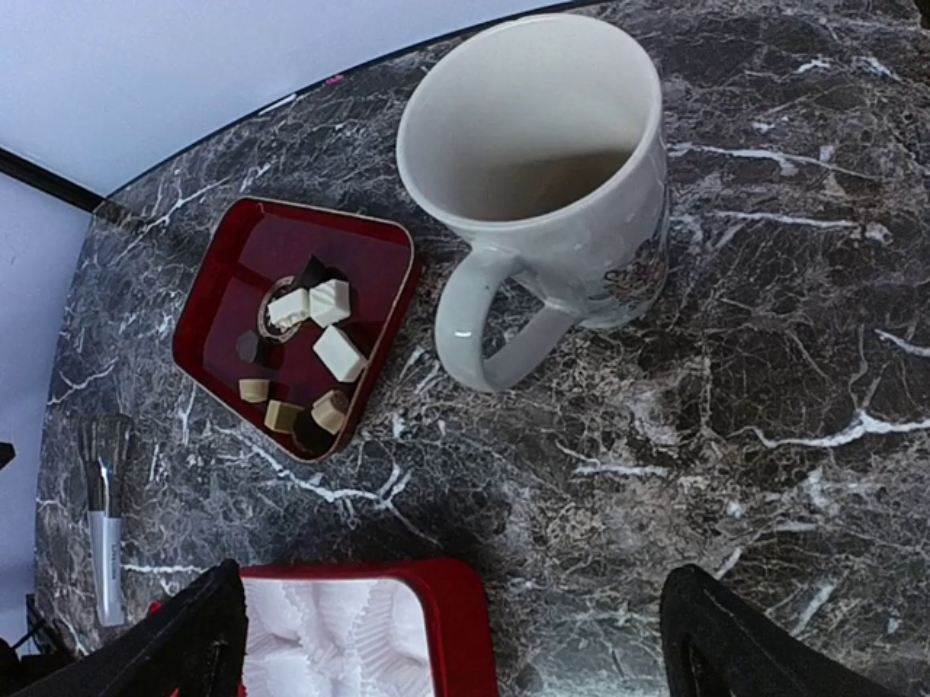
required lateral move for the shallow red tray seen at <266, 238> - left
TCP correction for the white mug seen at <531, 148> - right 1.3 in; up 3.1 in
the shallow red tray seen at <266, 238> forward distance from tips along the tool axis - 13.7 in
